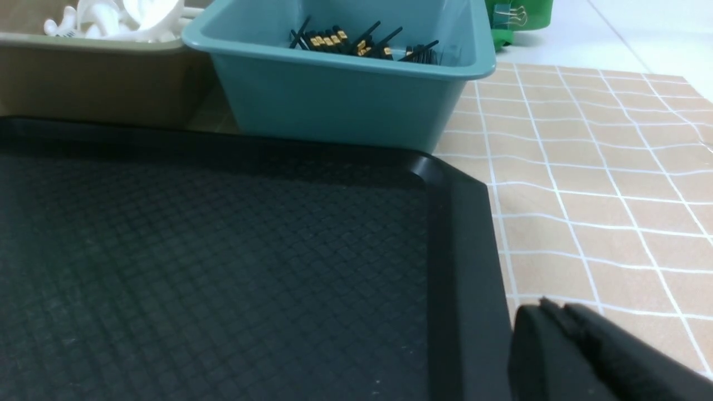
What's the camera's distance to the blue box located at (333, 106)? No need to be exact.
399 millimeters.
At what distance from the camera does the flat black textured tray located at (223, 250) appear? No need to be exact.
338 millimeters.
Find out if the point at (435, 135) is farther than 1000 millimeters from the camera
No.
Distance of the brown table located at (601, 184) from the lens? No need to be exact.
422 millimeters.
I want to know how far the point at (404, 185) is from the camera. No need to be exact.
406 millimeters.
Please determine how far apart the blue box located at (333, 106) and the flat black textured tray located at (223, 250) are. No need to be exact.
144 millimeters.
